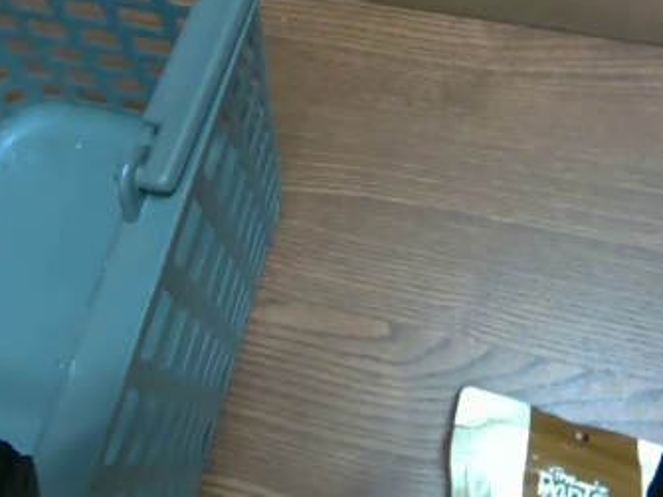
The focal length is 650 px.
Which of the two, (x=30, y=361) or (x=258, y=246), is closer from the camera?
(x=258, y=246)

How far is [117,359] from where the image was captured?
0.15 m

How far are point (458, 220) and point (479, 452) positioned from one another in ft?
0.52

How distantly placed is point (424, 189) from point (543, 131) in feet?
0.32

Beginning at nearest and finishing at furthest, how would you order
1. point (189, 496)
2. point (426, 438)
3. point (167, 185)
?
point (167, 185)
point (189, 496)
point (426, 438)

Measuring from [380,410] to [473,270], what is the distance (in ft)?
0.38

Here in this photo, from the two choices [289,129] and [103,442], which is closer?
[103,442]

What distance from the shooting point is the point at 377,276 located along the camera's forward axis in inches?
17.61

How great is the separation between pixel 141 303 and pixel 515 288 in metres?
0.33

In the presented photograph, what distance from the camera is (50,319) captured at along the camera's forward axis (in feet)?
1.44

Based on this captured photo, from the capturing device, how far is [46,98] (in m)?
0.48

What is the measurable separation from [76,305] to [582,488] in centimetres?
34.3

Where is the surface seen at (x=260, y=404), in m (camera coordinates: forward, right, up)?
(0.425, -0.047, -0.104)

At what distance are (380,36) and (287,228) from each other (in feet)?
0.58

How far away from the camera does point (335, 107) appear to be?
0.49m

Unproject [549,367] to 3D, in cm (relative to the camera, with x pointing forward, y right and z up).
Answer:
(41.6, 14.1, -7.7)

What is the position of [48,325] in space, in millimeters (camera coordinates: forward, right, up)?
(438, -194, -53)

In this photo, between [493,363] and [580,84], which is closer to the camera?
[493,363]

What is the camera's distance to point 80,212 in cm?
46.6

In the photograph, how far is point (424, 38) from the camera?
509 millimetres

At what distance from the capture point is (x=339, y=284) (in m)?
0.45

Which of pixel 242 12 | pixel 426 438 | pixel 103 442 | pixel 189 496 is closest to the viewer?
pixel 103 442

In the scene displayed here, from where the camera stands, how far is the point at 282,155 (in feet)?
1.59
